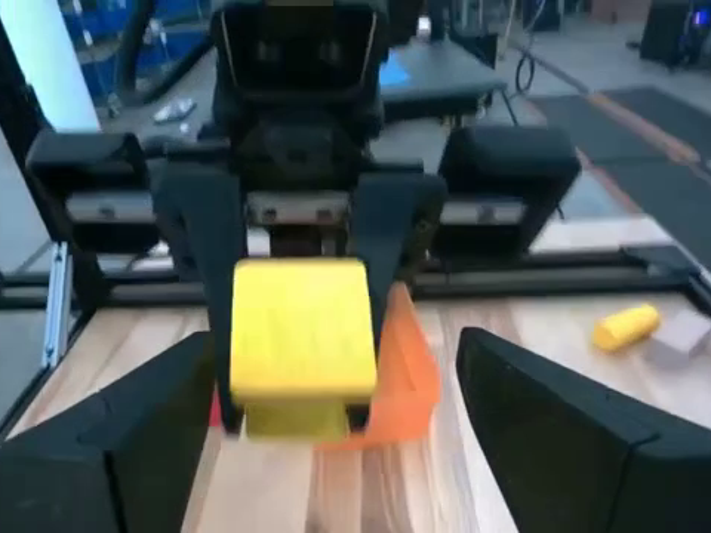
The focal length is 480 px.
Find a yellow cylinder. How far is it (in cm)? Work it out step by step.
Pixel: (622, 327)
Edge pixels: (593, 342), (657, 312)
Size in pixels = √((657 - 593)² + (342 - 312)²) = 71 px
Real size ≈ 7.1 cm
Depth = focal length · real size / size in pixels = 480 · 7.1 / 71 = 48.0 cm
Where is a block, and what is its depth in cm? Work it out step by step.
Pixel: (682, 335)
Edge pixels: (663, 323), (694, 354)
Size in pixels = √((694 - 663)² + (354 - 323)²) = 44 px
Real size ≈ 4.0 cm
Depth = focal length · real size / size in pixels = 480 · 4.0 / 44 = 43.6 cm
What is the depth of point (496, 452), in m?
0.09
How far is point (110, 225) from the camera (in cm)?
18.0
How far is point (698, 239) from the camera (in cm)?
211.5
